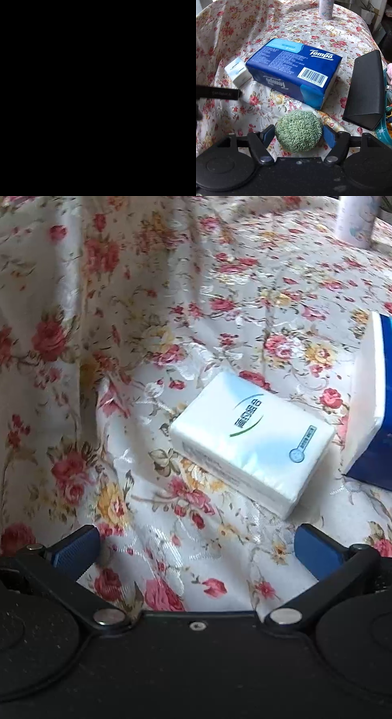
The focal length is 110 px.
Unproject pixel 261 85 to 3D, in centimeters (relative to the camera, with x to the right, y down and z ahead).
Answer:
(-6.6, -2.6, 22.5)

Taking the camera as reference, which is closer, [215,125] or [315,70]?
[315,70]

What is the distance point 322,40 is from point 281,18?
26.2 cm

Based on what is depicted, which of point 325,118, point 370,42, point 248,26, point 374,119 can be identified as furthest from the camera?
point 248,26

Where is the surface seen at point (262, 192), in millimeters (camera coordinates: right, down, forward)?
(-14, 39, 34)

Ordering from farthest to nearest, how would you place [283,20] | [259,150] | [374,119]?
[283,20] → [374,119] → [259,150]

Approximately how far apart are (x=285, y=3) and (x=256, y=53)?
1.755 ft

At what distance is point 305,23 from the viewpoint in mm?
361

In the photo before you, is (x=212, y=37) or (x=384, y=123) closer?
(x=384, y=123)

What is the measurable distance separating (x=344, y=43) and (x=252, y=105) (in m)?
0.297

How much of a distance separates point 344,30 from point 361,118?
12.17 inches

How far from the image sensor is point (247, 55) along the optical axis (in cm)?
27.6

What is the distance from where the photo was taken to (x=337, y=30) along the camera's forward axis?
0.308 meters

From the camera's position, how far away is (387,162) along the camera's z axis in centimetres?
3.9

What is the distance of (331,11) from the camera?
1.155 feet

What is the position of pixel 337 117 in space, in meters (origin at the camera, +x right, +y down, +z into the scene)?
(0.072, 0.032, 0.177)

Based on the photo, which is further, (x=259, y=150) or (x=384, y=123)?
(x=384, y=123)

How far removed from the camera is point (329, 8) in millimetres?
338

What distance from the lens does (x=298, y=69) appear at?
0.159 m

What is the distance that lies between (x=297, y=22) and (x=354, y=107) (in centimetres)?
38.6

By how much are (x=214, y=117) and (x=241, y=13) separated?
0.343 m

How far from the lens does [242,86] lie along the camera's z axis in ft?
0.747

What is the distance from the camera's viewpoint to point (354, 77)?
0.651 feet
